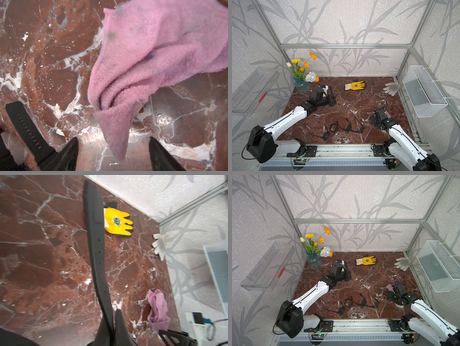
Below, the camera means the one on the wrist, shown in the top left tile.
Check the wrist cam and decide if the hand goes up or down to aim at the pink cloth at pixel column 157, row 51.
Up
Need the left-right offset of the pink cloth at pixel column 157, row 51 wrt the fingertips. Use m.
0.044 meters right
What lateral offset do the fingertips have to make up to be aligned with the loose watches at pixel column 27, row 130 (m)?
0.138 meters left
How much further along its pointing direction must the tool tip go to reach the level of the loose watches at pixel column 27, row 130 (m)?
0.046 meters
